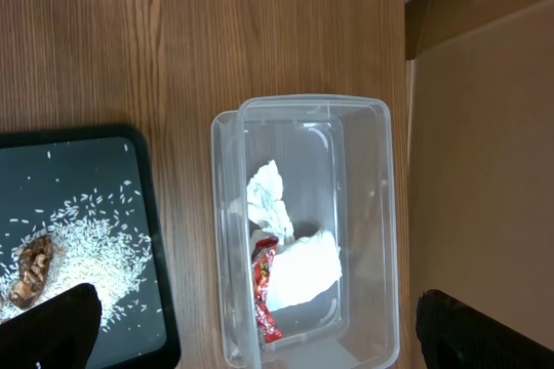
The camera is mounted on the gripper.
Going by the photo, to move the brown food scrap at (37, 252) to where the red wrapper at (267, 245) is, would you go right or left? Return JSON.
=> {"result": "right"}
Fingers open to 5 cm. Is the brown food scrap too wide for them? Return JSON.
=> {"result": false}
